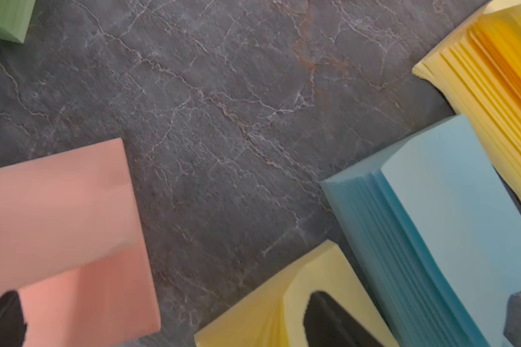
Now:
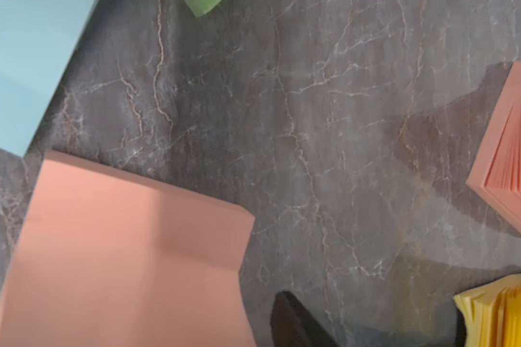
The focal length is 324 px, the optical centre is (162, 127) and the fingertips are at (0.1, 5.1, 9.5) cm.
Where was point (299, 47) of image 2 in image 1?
[109, 3]
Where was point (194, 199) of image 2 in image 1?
[65, 155]
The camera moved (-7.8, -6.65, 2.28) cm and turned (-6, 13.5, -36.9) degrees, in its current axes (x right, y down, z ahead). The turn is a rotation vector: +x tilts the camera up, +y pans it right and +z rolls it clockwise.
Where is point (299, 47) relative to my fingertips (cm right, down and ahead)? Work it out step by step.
Same point in image 1: (109, 3)
Lens distortion: small
With the camera's turn undone = (109, 3) rotated by (6, -13.5, 36.9) degrees = (134, -74)
Shift in x = 134 - 299 = -165 px
Pixels from centre = 134 - 162 = -28 px
Depth = (focal length × move right - pixels from centre × move ahead) / shift = (324 × (-7.8) - (-28) × 2.28) / (-165) = (-2527.2 - (-63.84)) / (-165) = -2463.36 / (-165) = 14.9 cm
Right of the camera ≈ 6.4 cm
Down from the camera ≈ -3.5 cm
Offset = (right, down, depth) - fingertips = (6.4, -3.5, 14.9) - (0.1, 5.1, 9.5) = (6.3, -8.6, 5.4) cm
If I closed now, would that point be between the fingertips? no
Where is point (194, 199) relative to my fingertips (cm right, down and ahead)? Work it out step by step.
Same point in image 1: (65, 155)
Lens distortion: small
With the camera's turn undone = (65, 155) rotated by (6, -13.5, 36.9) degrees = (-8, 28)
Shift in x = -8 - 194 = -202 px
Pixels from centre = -8 - 162 = -170 px
Depth = (focal length × move right - pixels from centre × move ahead) / shift = (324 × (-7.8) - (-170) × 2.28) / (-202) = (-2527.2 - (-387.6)) / (-202) = -2139.6 / (-202) = 10.6 cm
Right of the camera ≈ 1.1 cm
Down from the camera ≈ 2.2 cm
Offset = (right, down, depth) - fingertips = (1.1, 2.2, 10.6) - (0.1, 5.1, 9.5) = (1.0, -2.9, 1.1) cm
If I closed now, would that point be between the fingertips? no
